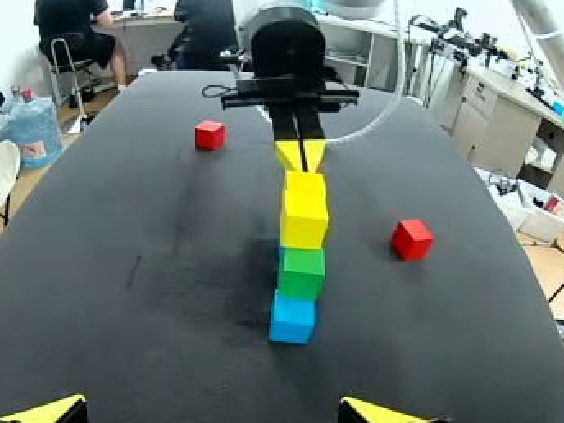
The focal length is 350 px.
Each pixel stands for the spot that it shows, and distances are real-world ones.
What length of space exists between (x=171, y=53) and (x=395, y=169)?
2.298 metres

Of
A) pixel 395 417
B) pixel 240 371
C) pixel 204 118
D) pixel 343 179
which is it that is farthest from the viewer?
pixel 204 118

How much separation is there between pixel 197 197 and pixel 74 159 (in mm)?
211

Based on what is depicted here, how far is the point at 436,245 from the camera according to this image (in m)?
0.385

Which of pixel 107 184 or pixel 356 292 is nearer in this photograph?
pixel 356 292

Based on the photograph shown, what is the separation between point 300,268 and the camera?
24.2cm

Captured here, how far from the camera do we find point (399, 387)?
240 millimetres

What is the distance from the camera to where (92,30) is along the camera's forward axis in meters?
1.789

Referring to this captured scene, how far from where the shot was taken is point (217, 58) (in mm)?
1822

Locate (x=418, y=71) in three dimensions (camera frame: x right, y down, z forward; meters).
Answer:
(1.138, -1.157, 2.491)

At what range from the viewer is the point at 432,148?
59.9 centimetres

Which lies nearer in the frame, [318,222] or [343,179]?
[318,222]

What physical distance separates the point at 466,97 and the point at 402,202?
6.427 feet

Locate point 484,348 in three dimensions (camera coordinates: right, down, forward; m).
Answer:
(0.208, 0.119, 0.280)

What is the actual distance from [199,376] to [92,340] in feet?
0.306

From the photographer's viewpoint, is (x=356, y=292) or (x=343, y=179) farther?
(x=343, y=179)

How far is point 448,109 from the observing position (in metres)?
2.161

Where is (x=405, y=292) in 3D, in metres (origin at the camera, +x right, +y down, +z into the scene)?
(0.124, 0.074, 0.319)

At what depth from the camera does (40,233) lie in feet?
1.022

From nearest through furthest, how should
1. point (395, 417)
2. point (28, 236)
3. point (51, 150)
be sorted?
point (395, 417)
point (28, 236)
point (51, 150)

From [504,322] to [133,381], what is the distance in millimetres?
371

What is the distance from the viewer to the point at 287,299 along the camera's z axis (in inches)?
9.98

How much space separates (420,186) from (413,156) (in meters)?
0.093
